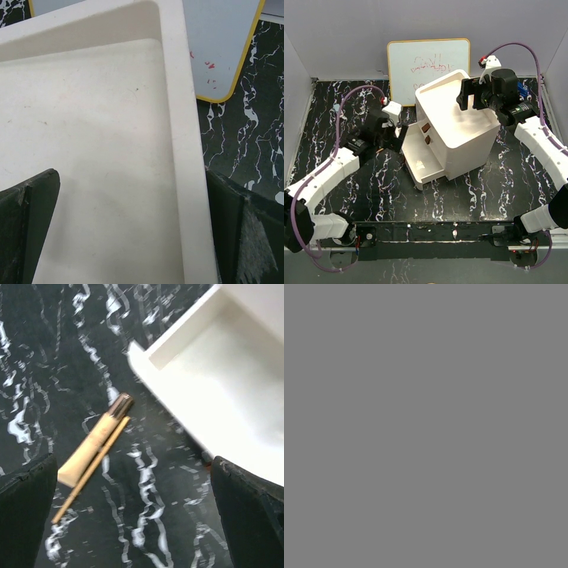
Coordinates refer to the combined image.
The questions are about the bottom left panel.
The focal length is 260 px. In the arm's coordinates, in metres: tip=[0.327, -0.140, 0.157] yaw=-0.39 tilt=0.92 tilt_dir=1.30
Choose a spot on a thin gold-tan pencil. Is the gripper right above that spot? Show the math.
Thin gold-tan pencil: at (90, 472)
Going straight down, the gripper lands at: (154, 448)
Offset right in the image ≈ -0.073 m
Offset up in the image ≈ -0.029 m
Image right, in the arm's axes = (cos(yaw), sin(yaw)) = (cos(-0.39), sin(-0.39)) = (0.925, -0.380)
Image up, in the arm's axes = (-sin(yaw), cos(yaw)) = (0.380, 0.925)
Move = offset right × image right + offset up × image up = -0.073 × (0.925, -0.380) + (-0.029) × (0.380, 0.925) = (-0.079, 0.001) m
Target = tip + move = (0.327, -0.140) + (-0.079, 0.001) = (0.248, -0.139) m
Length of the move = √((-0.079)² + 0.001²) = 0.079 m
Lined up (within 0.02 m)? 0.079 ≥ 0.02, so no
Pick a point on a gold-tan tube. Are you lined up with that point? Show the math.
Gold-tan tube: at (95, 438)
Going straight down, the gripper lands at: (154, 448)
Offset right in the image ≈ -0.064 m
Offset up in the image ≈ 0.011 m
Image right, in the arm's axes = (cos(yaw), sin(yaw)) = (cos(-0.39), sin(-0.39)) = (0.925, -0.380)
Image up, in the arm's axes = (-sin(yaw), cos(yaw)) = (0.380, 0.925)
Move = offset right × image right + offset up × image up = -0.064 × (0.925, -0.380) + 0.011 × (0.380, 0.925) = (-0.055, 0.034) m
Target = tip + move = (0.327, -0.140) + (-0.055, 0.034) = (0.272, -0.106) m
Length of the move = √((-0.055)² + 0.034²) = 0.065 m
Lined up (within 0.02 m)? 0.065 ≥ 0.02, so no
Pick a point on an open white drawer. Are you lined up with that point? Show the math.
Open white drawer: at (258, 402)
Going straight down, the gripper lands at: (154, 448)
Offset right in the image ≈ 0.111 m
Offset up in the image ≈ 0.050 m
Image right, in the arm's axes = (cos(yaw), sin(yaw)) = (cos(-0.39), sin(-0.39)) = (0.925, -0.380)
Image up, in the arm's axes = (-sin(yaw), cos(yaw)) = (0.380, 0.925)
Move = offset right × image right + offset up × image up = 0.111 × (0.925, -0.380) + 0.050 × (0.380, 0.925) = (0.122, 0.004) m
Target = tip + move = (0.327, -0.140) + (0.122, 0.004) = (0.449, -0.136) m
Length of the move = √(0.122² + 0.004²) = 0.122 m
Lined up (within 0.02 m)? 0.122 ≥ 0.02, so no
